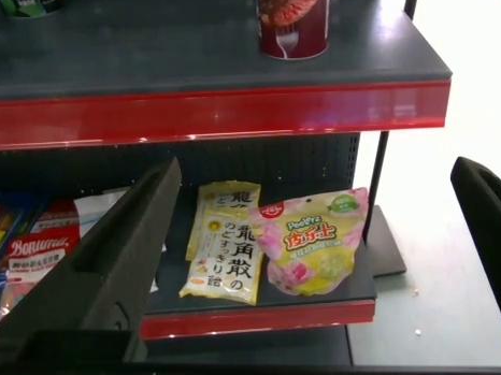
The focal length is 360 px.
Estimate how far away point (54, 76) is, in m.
0.310
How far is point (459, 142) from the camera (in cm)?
178.2
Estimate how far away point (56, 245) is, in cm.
63.8
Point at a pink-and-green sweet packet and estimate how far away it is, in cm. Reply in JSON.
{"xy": [315, 246], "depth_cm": 55.8}
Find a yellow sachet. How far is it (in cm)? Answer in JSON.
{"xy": [226, 246], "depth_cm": 66.4}
